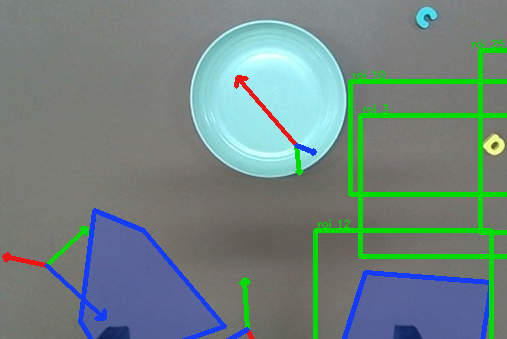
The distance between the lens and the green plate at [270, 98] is 58 cm.
